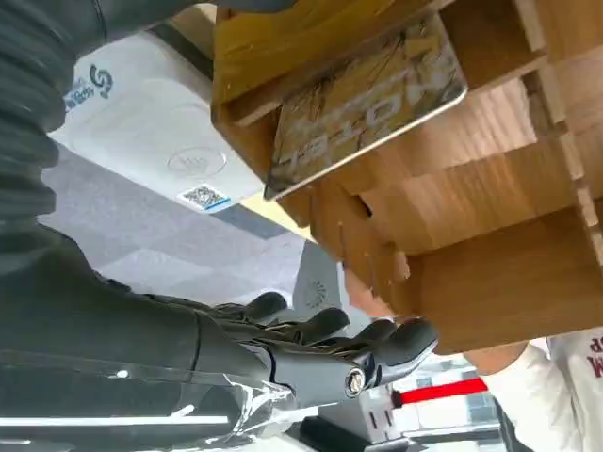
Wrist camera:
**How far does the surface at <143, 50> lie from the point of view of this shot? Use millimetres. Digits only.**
169

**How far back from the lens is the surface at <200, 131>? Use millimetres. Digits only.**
208

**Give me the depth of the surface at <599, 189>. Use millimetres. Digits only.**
189

